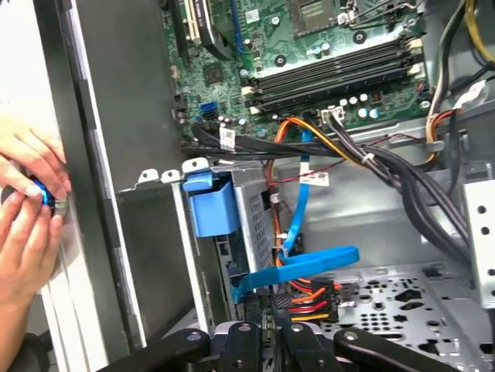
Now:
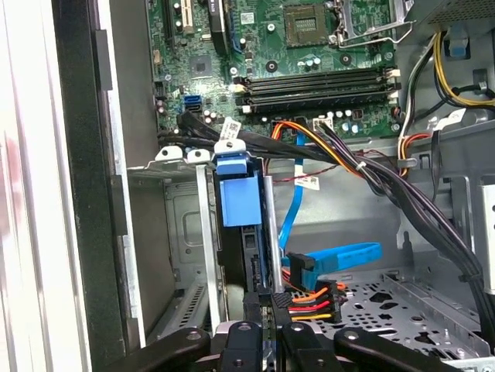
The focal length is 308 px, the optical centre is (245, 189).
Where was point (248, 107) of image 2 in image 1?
[255, 108]
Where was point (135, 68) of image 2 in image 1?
[148, 90]
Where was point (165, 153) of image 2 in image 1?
[145, 175]
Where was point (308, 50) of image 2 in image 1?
[317, 36]
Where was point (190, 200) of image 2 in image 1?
hidden
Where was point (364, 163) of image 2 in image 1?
[372, 155]
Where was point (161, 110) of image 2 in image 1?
[181, 121]
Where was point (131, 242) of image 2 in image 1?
[124, 252]
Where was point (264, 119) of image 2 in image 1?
[274, 117]
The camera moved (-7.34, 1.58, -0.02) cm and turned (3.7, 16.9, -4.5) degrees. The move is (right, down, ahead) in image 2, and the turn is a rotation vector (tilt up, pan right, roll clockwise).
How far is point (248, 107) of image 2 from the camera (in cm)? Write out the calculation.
In image 1: (255, 108)
Lens distortion: small
With the camera's turn undone = (255, 108) rotated by (-3.7, -16.9, 4.5) degrees = (169, 124)
Shift in x = 169 - 248 = -79 px
Pixels from centre = 169 - 245 = -76 px
Depth = (focal length * move right - pixels from centre * move ahead) / shift = (308 * (-7.34) - (-76) * (-0.02)) / (-79) = (-2260.72 - 1.52) / (-79) = -2262.24 / (-79) = 28.6 cm
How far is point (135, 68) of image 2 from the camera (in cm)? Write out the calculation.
In image 1: (148, 90)
Lens distortion: small
With the camera's turn undone = (148, 90) rotated by (-3.7, -16.9, 4.5) degrees = (47, 87)
Shift in x = 47 - 135 = -88 px
Pixels from centre = 47 - 245 = -198 px
Depth = (focal length * move right - pixels from centre * move ahead) / shift = (308 * (-7.34) - (-198) * (-0.02)) / (-88) = (-2260.72 - 3.96) / (-88) = -2264.68 / (-88) = 25.7 cm
